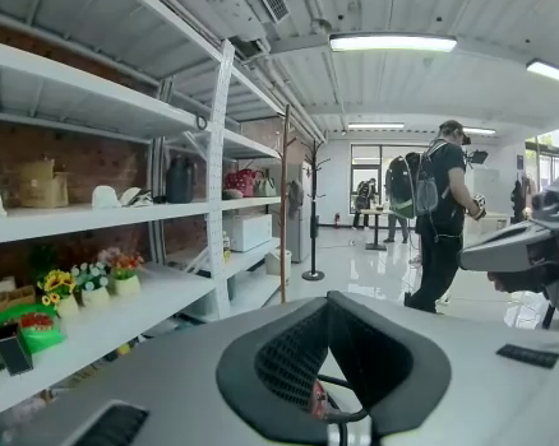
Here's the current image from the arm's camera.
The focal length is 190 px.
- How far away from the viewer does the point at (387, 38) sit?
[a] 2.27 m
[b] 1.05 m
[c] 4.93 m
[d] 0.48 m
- b
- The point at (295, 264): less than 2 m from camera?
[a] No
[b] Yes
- a
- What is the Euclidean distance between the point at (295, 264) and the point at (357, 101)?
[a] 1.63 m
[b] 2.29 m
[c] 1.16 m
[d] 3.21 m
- d
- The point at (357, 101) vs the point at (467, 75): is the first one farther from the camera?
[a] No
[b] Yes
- b
